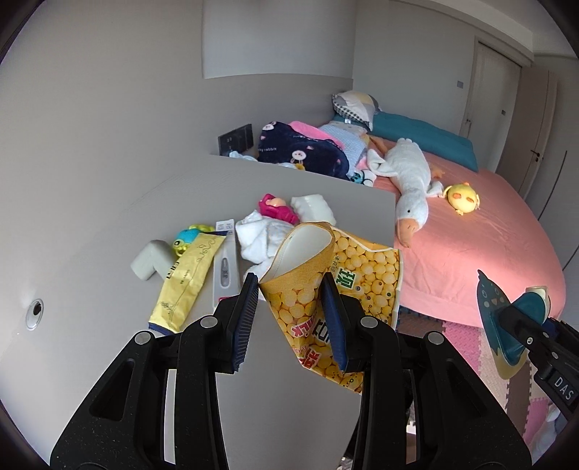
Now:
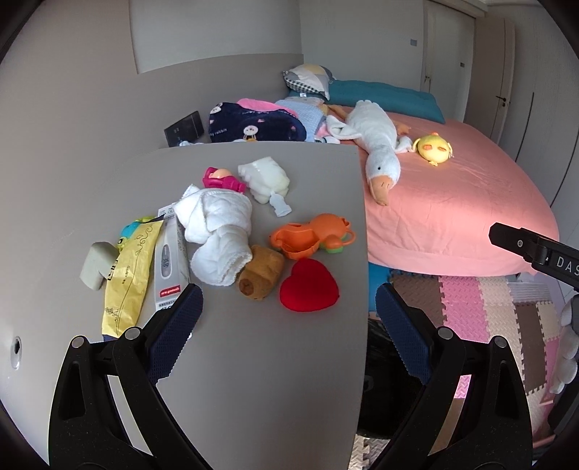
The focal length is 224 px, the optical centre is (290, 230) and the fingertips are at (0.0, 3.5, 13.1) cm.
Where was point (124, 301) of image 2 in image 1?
[179, 299]
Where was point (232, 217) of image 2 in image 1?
[288, 248]
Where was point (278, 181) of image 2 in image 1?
[327, 220]
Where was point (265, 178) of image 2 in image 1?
[315, 215]
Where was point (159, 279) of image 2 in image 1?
[218, 287]
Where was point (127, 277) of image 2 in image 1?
[186, 278]
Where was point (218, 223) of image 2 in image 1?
[276, 251]
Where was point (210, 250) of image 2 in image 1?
[263, 271]
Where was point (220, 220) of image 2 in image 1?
[278, 249]
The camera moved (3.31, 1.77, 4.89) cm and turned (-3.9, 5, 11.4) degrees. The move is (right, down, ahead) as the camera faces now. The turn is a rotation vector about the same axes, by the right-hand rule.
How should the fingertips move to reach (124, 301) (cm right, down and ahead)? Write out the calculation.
In image 1: (179, 299)
Lens distortion: too large to triangulate
Estimated depth ~ 15.7 cm
Right of the camera ~ -15.4 cm
Down from the camera ~ 6.6 cm
From the fingertips = (right, down, depth) - fingertips = (-15.4, 6.6, 15.7) - (0.0, 3.5, 13.1) = (-15.4, 3.1, 2.6) cm
Between the fingers? no
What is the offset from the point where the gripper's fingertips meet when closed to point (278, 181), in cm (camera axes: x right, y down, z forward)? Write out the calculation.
In image 1: (327, 220)
Lens distortion: small
With the camera's turn undone = (327, 220) rotated by (3.9, -5, -11.4) degrees = (303, 200)
Shift in x = 303 - 278 = 25 px
Pixels from centre = 303 - 290 = 13 px
Depth = (focal length * move right - pixels from centre * move ahead) / shift = (224 * 3.31 - 13 * 4.89) / 25 = (741.44 - 63.57) / 25 = 677.87 / 25 = 27.1 cm
Right of the camera ~ -1.4 cm
Down from the camera ~ -6.1 cm
From the fingertips = (right, down, depth) - fingertips = (-1.4, -6.1, 27.1) - (0.0, 3.5, 13.1) = (-1.4, -9.6, 14.0) cm
Between the fingers? no
